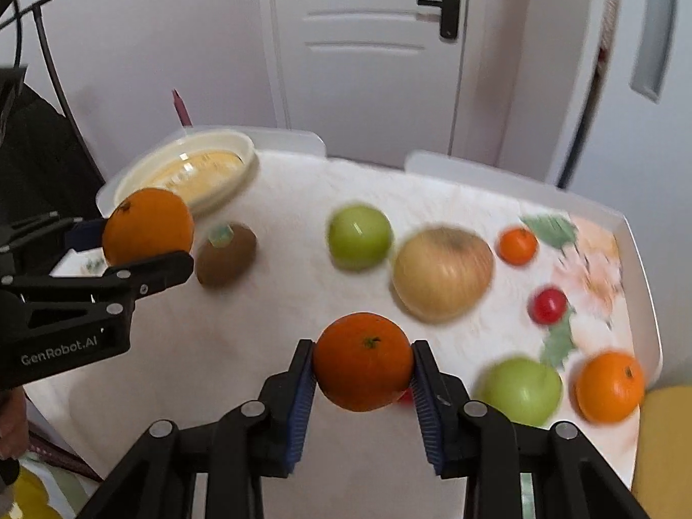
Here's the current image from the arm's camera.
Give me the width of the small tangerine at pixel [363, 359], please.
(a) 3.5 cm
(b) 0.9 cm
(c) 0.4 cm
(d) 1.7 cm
(a) 3.5 cm
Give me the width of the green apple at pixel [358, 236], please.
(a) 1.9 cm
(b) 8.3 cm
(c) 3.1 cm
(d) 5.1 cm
(d) 5.1 cm
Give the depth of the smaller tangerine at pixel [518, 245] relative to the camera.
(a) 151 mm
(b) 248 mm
(b) 248 mm
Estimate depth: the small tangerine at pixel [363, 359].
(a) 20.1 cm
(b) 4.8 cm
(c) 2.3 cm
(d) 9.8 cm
(d) 9.8 cm
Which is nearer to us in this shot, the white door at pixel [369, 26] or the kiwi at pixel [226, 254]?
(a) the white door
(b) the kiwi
(b) the kiwi
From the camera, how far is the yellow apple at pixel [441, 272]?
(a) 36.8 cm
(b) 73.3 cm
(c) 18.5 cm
(c) 18.5 cm
